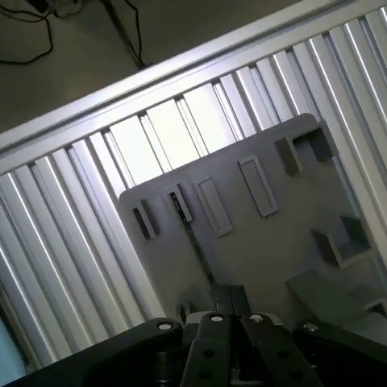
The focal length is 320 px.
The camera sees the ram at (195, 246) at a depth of thirty-one centimetres.
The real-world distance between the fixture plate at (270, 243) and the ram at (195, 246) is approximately seven centimetres.
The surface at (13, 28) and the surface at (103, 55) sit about thirty-four centimetres from each other.
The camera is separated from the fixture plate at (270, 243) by thirty-one centimetres.
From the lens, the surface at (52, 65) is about one hundred sixteen centimetres away.
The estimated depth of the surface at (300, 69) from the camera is thirty-two centimetres.
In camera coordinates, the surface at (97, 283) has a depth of thirty-two centimetres.
